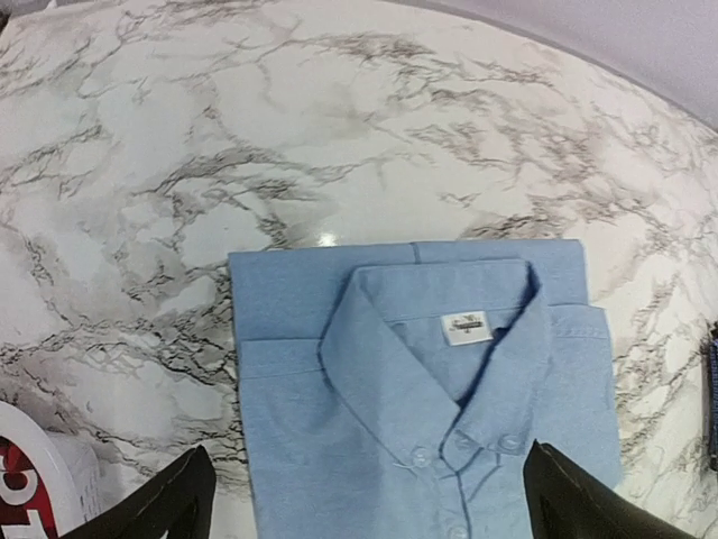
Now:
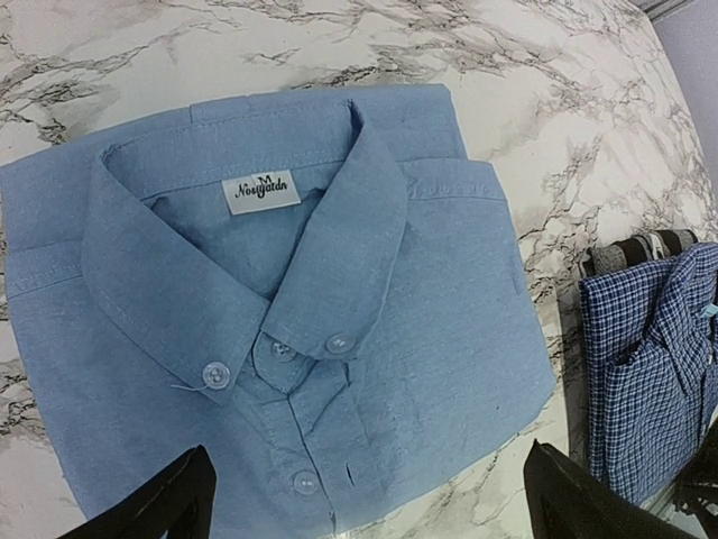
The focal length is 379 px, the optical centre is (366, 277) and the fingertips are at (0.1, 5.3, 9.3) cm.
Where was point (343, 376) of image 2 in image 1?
[495, 461]
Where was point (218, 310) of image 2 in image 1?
[430, 411]
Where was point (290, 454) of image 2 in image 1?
[452, 514]
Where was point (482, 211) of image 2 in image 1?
[595, 348]
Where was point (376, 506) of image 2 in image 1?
out of view
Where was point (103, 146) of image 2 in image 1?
[346, 267]
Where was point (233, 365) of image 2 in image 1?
[432, 450]
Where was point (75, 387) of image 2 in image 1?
[287, 453]
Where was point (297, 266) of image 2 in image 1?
[485, 385]
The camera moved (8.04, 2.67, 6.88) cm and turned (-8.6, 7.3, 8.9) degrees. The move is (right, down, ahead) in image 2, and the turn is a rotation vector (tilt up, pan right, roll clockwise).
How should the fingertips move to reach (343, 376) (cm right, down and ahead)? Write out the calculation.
Same point in image 1: (495, 461)
Lens distortion: too large to triangulate
Depth ≈ 17.2 cm
Right of the camera = (x - centre x) × depth / focal length = (343 - 366) × 17.2 / 379 = -1.0 cm
Down from the camera = (y - centre y) × depth / focal length = (376 - 277) × 17.2 / 379 = 4.5 cm
From the fingertips = (right, down, depth) - fingertips = (-1.0, 4.5, 17.2) - (0.1, 5.3, 9.3) = (-1.1, -0.8, 7.9) cm
If I closed now, would that point be between the fingertips? no
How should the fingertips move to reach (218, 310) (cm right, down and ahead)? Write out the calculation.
Same point in image 1: (430, 411)
Lens distortion: too large to triangulate
Depth ≈ 14.9 cm
Right of the camera ≈ -6.1 cm
Down from the camera ≈ 1.4 cm
From the fingertips = (right, down, depth) - fingertips = (-6.1, 1.4, 14.9) - (0.1, 5.3, 9.3) = (-6.2, -3.9, 5.6) cm
If I closed now, would that point be between the fingertips? no
